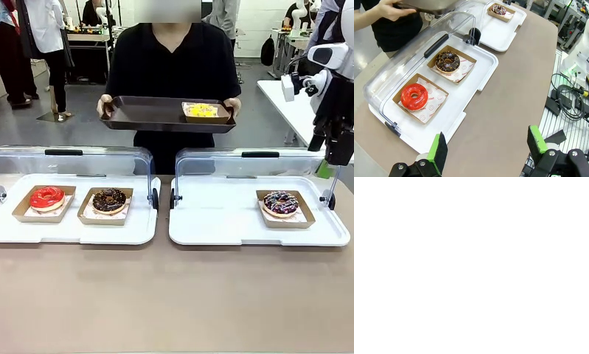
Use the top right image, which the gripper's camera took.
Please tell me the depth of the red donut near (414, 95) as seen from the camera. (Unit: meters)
It's roughly 0.472 m from the lens.
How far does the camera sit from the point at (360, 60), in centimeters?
About 154.9 cm.
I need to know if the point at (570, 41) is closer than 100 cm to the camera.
no
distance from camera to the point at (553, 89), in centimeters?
The camera is 77.5 cm from the point at (553, 89).
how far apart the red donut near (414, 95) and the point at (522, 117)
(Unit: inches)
They're about 14.9 in apart.
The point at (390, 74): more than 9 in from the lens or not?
yes
